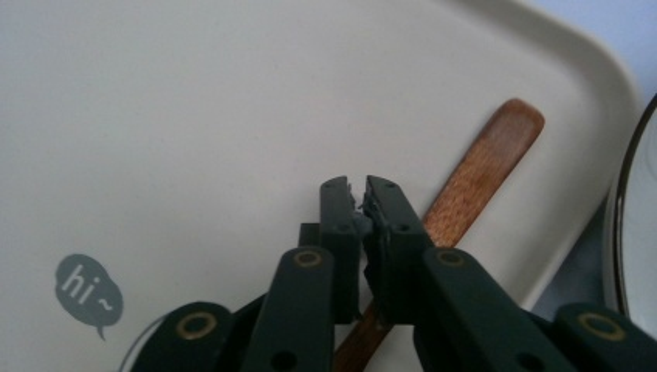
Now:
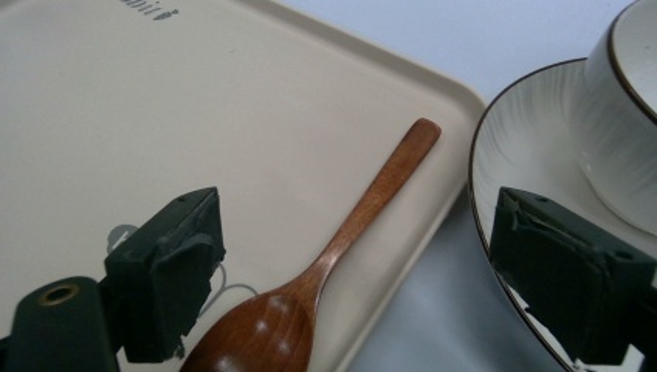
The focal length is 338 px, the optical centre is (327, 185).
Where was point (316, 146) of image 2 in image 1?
[345, 138]
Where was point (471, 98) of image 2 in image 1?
[603, 64]
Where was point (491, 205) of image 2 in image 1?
[629, 267]
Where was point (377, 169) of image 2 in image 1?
[437, 181]
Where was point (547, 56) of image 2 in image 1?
out of view
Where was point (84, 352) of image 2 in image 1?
on the gripper
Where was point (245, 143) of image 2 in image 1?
[240, 129]
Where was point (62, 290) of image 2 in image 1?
on the gripper
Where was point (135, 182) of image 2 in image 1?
[90, 187]
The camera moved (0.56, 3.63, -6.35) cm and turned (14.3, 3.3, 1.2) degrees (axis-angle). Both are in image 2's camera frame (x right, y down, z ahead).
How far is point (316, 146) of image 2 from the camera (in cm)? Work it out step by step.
Same point in image 1: (345, 138)
Lens distortion: small
With the camera's turn undone = (345, 138) rotated by (-14.3, -3.3, -1.2) degrees = (325, 223)
Disparity in y = 223 - 146 = 77 px
Pixels from centre = 223 - 185 = 38 px
Depth = (focal length * move down - pixels from centre * move ahead) / disparity = (338 * 3.63 - 38 * (-6.35)) / 77 = (1226.94 - (-241.3)) / 77 = 1468.24 / 77 = 19.1 cm
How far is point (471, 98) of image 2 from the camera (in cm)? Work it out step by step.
Same point in image 1: (603, 64)
Lens distortion: small
With the camera's turn undone = (603, 64) rotated by (-14.3, -3.3, -1.2) degrees = (557, 151)
Disparity in x = 557 - 471 = 86 px
Pixels from centre = 557 - 327 = 230 px
Depth = (focal length * move right - pixels from centre * move ahead) / disparity = (338 * 0.56 - 230 * (-6.35)) / 86 = (189.28 - (-1460.5)) / 86 = 1649.78 / 86 = 19.2 cm
